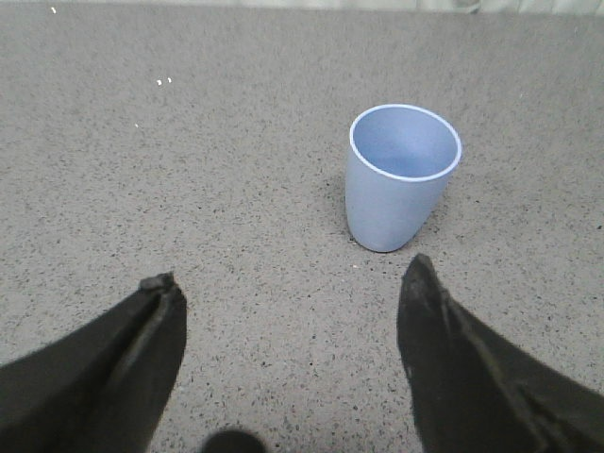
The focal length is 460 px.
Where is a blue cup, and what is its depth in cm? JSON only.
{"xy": [406, 150], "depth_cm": 37.6}
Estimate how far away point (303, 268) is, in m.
0.378
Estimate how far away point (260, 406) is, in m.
0.308
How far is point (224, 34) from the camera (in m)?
0.602
